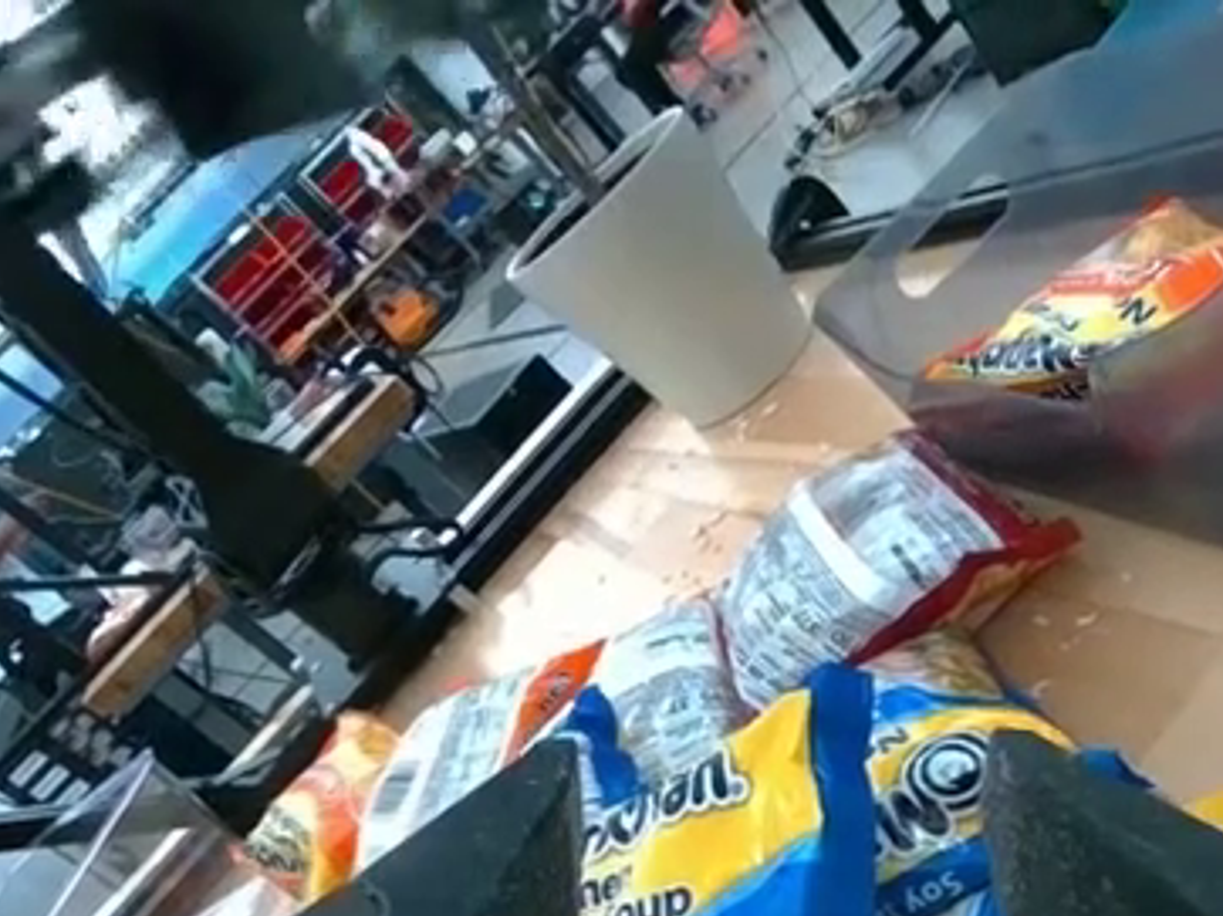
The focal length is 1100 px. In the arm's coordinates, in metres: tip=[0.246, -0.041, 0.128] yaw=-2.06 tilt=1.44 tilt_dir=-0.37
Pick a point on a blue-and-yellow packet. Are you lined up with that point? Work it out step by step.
Blue-and-yellow packet: pixel (785, 883)
Spot straight below the gripper: below the picture
Gap right in the picture ≈ -0.046 m
Gap up in the picture ≈ 0.070 m
Picture right, in the arm's axes = (cos(yaw), sin(yaw)) = (cos(-2.06), sin(-2.06)) = (-0.470, -0.883)
Picture up, in the arm's axes = (-sin(yaw), cos(yaw)) = (0.883, -0.470)
Move = gap right × picture right + gap up × picture up = -0.046 × (-0.470, -0.883) + 0.070 × (0.883, -0.470) = (0.083, 0.008) m
Target = tip + move = (0.246, -0.041) + (0.083, 0.008) = (0.329, -0.033) m
Length of the move = √(0.083² + 0.008²) = 0.083 m
Lined up (within 0.02 m)? 0.083 ≥ 0.02, so no
